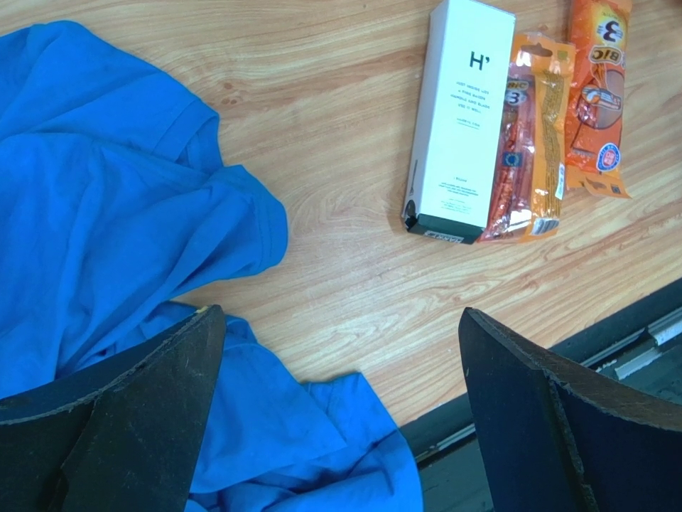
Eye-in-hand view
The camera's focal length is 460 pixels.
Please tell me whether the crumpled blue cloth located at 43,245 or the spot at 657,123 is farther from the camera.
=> spot at 657,123
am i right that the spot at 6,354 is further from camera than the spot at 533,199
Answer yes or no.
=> no
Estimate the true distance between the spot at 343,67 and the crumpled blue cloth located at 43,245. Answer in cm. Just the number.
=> 23.2
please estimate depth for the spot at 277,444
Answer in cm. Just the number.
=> 30.2
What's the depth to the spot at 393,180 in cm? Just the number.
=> 35.5
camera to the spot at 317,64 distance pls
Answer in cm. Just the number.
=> 33.8
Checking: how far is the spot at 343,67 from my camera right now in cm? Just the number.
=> 34.3
